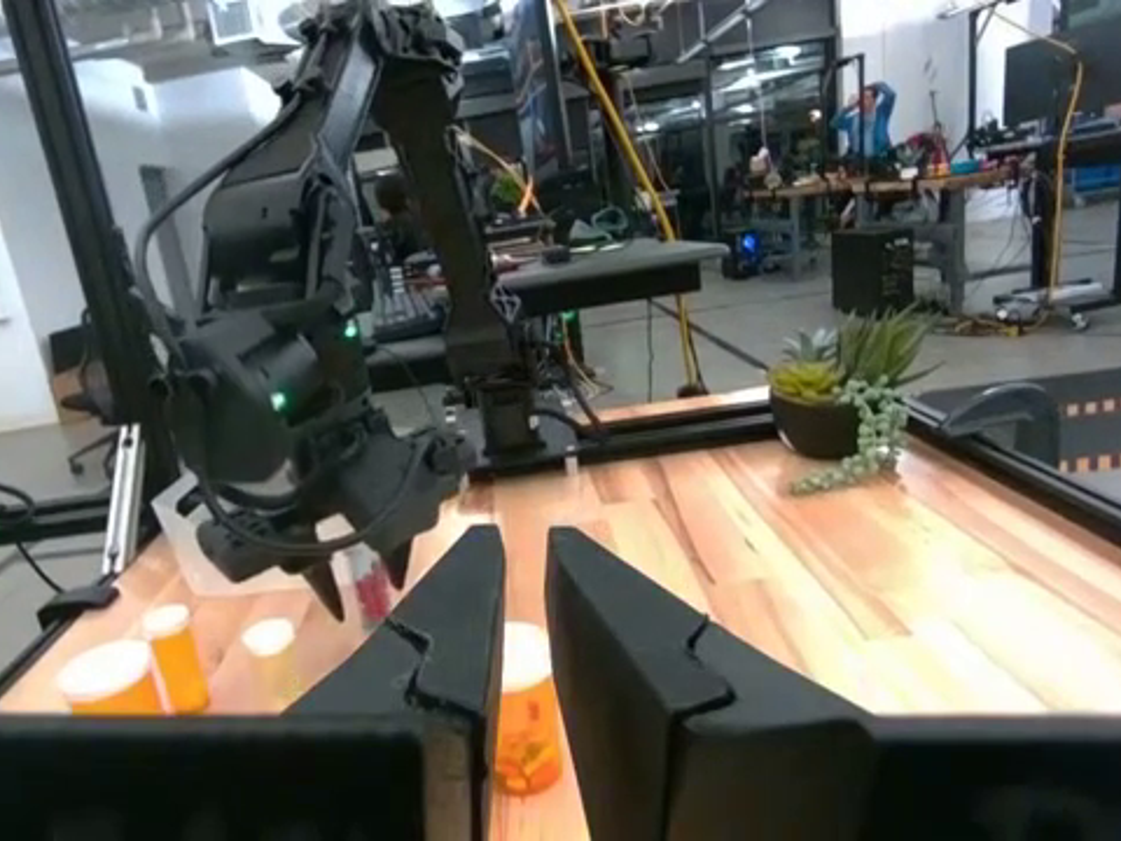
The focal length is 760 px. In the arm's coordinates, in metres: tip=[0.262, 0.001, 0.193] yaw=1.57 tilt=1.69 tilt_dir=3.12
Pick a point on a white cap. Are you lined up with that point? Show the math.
White cap: at (108, 666)
Where the gripper would land, going straight down: below the image
Error right in the image ≈ -0.216 m
Error up in the image ≈ 0.249 m
Image right, in the arm's axes = (cos(yaw), sin(yaw)) = (cos(1.57), sin(1.57)) = (0.001, 1.000)
Image up, in the arm's axes = (-sin(yaw), cos(yaw)) = (-1.000, 0.001)
Move = error right * image right + error up * image up = -0.216 * (0.001, 1.000) + 0.249 * (-1.000, 0.001) = (-0.249, -0.216) m
Goal = tip + move = (0.262, 0.001) + (-0.249, -0.216) = (0.013, -0.215) m
Length of the move = sqrt((-0.249)^2 + (-0.216)^2) = 0.330 m
Lined up (within 0.02 m)? 0.330 >= 0.02, so no
